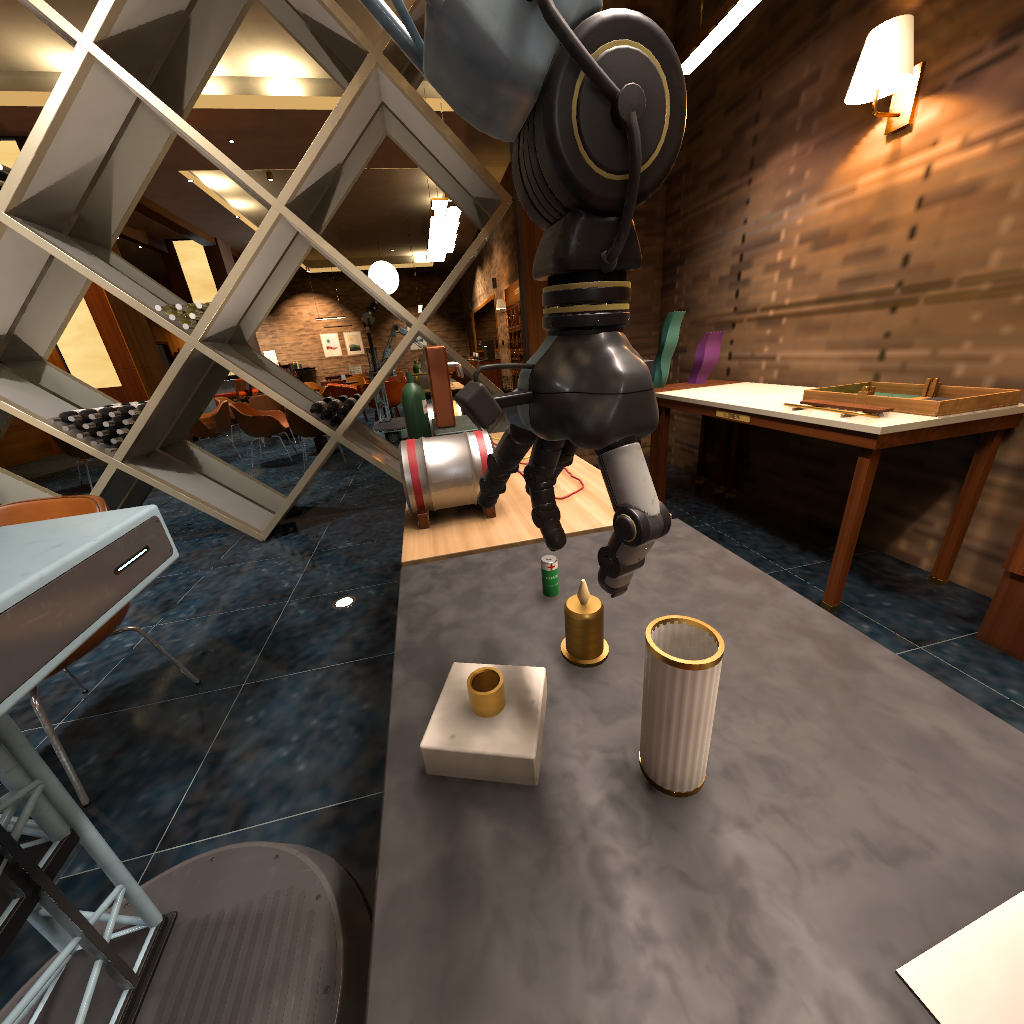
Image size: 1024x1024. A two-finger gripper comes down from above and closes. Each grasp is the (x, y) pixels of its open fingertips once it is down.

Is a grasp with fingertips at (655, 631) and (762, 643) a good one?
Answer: No

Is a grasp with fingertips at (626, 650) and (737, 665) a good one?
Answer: Yes

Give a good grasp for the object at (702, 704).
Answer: [[631, 656], [734, 680]]

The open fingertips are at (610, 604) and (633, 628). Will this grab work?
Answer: No

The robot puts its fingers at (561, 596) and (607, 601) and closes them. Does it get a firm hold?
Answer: Yes

